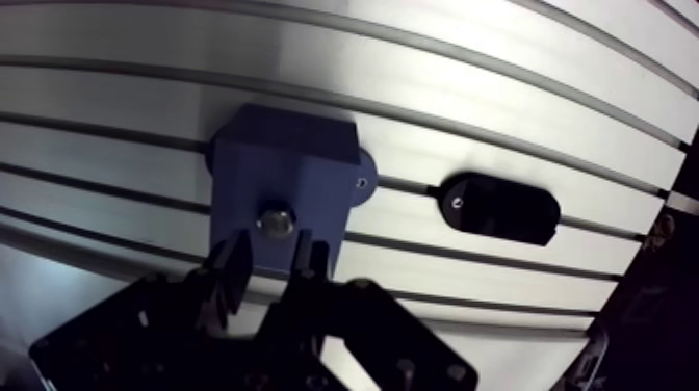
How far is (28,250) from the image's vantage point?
29.5 centimetres

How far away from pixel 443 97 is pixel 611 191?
176 mm

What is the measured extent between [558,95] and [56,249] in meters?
0.445

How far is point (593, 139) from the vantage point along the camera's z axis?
262 millimetres

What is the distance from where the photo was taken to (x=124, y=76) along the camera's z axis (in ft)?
0.771

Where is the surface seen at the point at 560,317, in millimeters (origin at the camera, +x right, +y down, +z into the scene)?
(221, 115, 356)

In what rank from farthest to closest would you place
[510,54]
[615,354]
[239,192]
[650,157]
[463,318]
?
[615,354]
[463,318]
[650,157]
[510,54]
[239,192]

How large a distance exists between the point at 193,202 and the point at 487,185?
219 millimetres

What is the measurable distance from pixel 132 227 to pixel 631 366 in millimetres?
2912

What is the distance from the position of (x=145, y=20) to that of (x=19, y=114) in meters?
0.154

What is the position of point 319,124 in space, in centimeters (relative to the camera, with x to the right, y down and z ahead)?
(-1.5, -5.0, 23.8)

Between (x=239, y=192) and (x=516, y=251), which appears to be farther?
(x=516, y=251)

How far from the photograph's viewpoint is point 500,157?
26.9cm

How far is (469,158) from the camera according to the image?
270 millimetres

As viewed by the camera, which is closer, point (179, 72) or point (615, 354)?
point (179, 72)

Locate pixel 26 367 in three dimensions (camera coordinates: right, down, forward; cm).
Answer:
(-44.9, 22.7, 39.2)

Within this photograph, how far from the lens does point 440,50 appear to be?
240 mm

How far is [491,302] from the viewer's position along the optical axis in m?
0.348

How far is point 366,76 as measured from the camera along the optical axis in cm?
24.2

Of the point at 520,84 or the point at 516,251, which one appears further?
the point at 516,251

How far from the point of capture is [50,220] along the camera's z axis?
0.968ft

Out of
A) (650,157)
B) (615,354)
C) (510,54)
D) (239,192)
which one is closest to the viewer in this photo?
(239,192)

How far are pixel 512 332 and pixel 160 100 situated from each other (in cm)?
36.8
